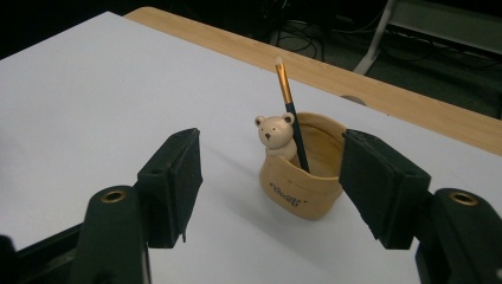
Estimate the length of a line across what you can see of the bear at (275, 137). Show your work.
Actual size ≈ 3.2 cm
Endpoints: (274, 116), (277, 155)
Size in the image = sqrt((277 - 274)^2 + (155 - 116)^2) = 39 px
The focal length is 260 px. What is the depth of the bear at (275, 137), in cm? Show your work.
Distance = focal length * actual size / size in the image = 260 * 3.2 / 39 = 21.3 cm
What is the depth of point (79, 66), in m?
0.43
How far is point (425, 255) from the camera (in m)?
0.07
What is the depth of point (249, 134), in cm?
33.1
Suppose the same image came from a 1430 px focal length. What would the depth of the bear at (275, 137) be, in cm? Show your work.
Distance = focal length * actual size / size in the image = 1430 * 3.2 / 39 = 117.3 cm
